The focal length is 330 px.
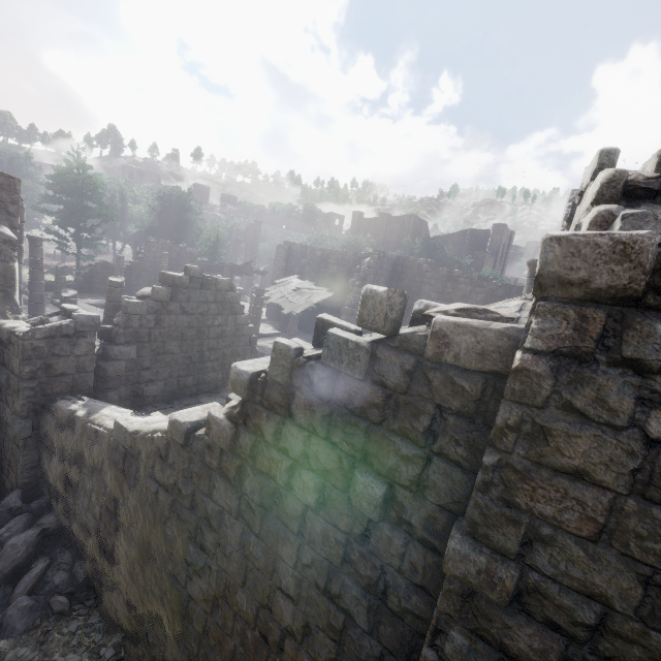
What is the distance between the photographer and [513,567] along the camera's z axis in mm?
2275

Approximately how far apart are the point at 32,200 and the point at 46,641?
5526 cm

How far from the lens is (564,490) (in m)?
2.09

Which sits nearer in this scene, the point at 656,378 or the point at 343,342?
the point at 656,378

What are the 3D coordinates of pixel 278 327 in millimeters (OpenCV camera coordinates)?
(-3980, -197, 25219)

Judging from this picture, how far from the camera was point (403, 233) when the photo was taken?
4519cm

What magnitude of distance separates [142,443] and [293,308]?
50.8 ft

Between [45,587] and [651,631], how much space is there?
8823 millimetres

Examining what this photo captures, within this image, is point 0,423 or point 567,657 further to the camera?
point 0,423

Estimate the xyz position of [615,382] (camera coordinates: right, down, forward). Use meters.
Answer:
(1.66, 0.30, 1.93)

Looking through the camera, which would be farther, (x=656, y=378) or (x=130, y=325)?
(x=130, y=325)

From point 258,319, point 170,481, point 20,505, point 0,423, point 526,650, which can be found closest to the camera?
point 526,650

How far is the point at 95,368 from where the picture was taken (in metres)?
8.64

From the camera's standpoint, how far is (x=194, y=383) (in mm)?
11125

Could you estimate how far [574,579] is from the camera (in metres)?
2.09

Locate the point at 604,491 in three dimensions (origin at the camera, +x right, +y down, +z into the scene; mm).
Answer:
(1647, 965, 1985)

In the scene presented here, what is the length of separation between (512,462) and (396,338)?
4.19ft

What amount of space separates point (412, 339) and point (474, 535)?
1533mm

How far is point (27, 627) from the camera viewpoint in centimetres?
567

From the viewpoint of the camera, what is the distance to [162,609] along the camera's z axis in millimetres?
5148

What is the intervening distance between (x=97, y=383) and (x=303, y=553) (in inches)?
295

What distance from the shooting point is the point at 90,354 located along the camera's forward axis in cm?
779

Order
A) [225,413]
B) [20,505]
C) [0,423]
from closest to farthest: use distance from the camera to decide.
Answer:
[225,413], [20,505], [0,423]
